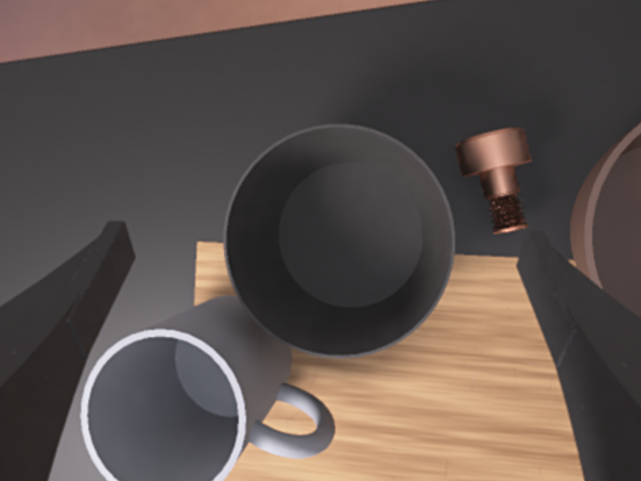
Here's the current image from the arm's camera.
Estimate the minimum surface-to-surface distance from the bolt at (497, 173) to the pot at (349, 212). 0.021 meters
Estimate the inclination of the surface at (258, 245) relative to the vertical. 13 degrees
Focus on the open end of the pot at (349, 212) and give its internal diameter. 0.110 meters
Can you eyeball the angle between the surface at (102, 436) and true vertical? 0 degrees
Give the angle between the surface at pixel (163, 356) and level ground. 90 degrees
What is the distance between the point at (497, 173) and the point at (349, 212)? 0.089 meters
